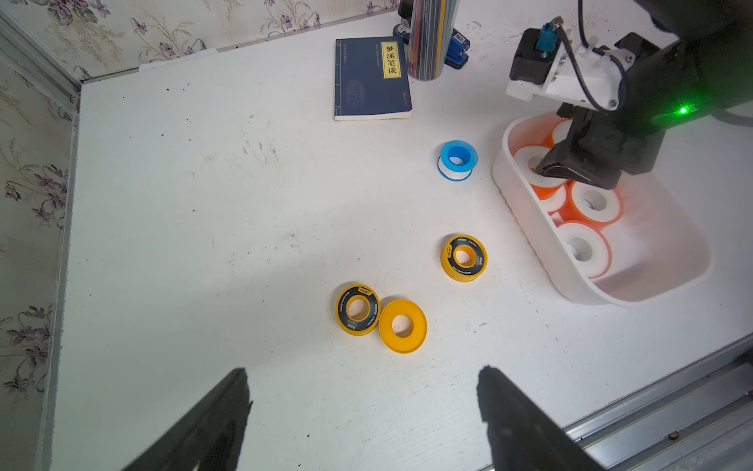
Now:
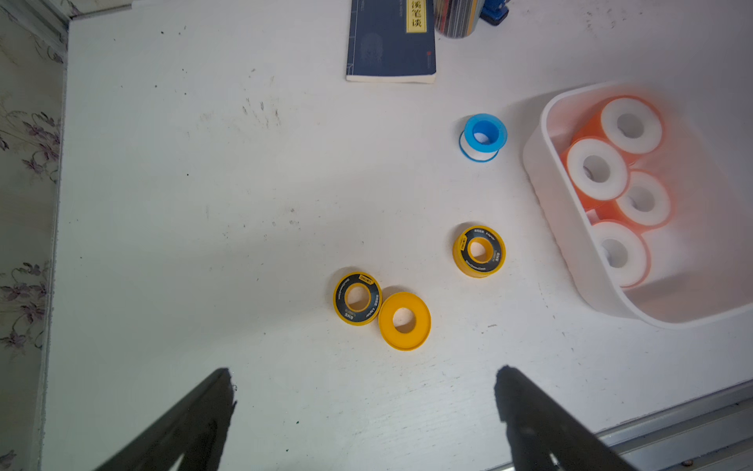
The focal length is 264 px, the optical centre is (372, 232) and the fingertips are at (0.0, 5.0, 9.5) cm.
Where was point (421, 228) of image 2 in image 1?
[411, 242]
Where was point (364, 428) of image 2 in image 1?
[373, 435]
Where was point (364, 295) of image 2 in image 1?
[364, 306]
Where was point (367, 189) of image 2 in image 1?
[359, 211]
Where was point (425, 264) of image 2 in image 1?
[417, 274]
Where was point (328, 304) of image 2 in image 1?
[331, 318]
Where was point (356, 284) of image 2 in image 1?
[356, 297]
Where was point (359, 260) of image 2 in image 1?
[357, 275]
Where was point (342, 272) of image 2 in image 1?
[342, 286]
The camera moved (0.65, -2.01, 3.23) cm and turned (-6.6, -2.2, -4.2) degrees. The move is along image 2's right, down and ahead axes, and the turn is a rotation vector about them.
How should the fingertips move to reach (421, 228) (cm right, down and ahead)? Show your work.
Same point in image 1: (411, 242)
Lens distortion: small, but non-square pixels can throw off triangulation
Estimated depth ≈ 32.6 cm
Right of the camera = (x − centre x) × depth / focal length = (421 − 372) × 32.6 / 264 = 6.1 cm
Down from the camera = (y − centre y) × depth / focal length = (228 − 232) × 32.6 / 264 = -0.5 cm
Offset = (right, down, depth) − fingertips = (6.1, -0.5, 32.6) − (0.0, 5.0, 9.5) = (6.1, -5.5, 23.1) cm
Would the fingertips close on that exact spot? no
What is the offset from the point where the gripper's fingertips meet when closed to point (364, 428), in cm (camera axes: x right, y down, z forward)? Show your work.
Same point in image 1: (373, 435)
Lens distortion: small
Without the rotation = (373, 435) rotated by (6.6, 2.2, 4.2) degrees = (370, 390)
Parallax in y = 390 − 428 = -38 px
Pixels from centre = 390 − 232 = 158 px
Depth = (focal length × move down − pixels from centre × move ahead) / parallax = (264 × (-2.01) − 158 × 3.23) / (-38) = (-530.64 − 510.34) / (-38) = -1040.98 / (-38) = 27.4 cm
Right of the camera ≈ -0.8 cm
Down from the camera ≈ 19.1 cm
Offset = (right, down, depth) − fingertips = (-0.8, 19.1, 27.4) − (0.0, 5.0, 9.5) = (-0.8, 14.1, 17.9) cm
Would the fingertips close on that exact spot? no
